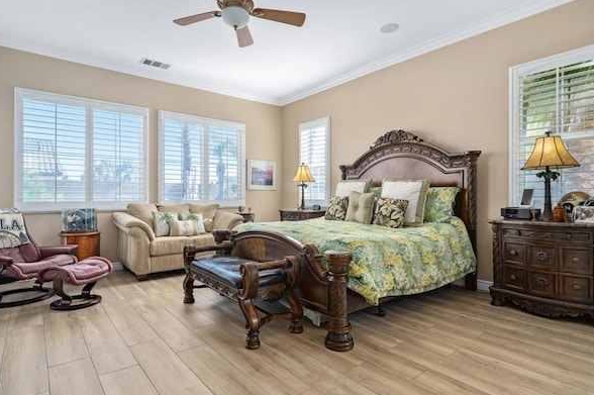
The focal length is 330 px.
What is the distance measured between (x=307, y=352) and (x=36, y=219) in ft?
13.7

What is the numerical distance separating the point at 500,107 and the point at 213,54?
145 inches

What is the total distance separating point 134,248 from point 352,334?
305 cm

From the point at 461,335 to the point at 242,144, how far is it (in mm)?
4870

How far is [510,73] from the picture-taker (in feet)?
11.9

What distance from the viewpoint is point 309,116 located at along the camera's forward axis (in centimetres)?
628

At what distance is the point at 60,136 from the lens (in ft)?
15.0

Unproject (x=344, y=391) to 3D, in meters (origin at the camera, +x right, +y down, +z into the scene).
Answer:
(0.27, 1.08, 1.86)

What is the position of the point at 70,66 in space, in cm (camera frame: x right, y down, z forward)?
(-317, -184, 464)

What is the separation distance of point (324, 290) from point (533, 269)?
1993 mm

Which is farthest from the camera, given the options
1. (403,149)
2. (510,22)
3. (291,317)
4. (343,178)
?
(343,178)

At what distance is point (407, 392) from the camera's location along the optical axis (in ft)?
6.08

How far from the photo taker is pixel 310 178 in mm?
5635

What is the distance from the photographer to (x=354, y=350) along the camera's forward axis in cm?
235

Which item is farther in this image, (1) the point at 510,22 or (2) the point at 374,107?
(2) the point at 374,107

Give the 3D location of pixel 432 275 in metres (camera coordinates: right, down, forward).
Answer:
(1.26, 0.72, 3.11)

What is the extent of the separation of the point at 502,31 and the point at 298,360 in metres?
4.00

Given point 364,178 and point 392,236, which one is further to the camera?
point 364,178

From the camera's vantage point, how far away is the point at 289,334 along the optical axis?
261 centimetres

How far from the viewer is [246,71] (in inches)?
209

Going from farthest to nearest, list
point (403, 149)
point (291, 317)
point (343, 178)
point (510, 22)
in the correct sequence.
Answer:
point (343, 178) → point (403, 149) → point (510, 22) → point (291, 317)

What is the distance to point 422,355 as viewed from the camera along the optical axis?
2.29m

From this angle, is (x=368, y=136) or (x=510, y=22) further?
(x=368, y=136)
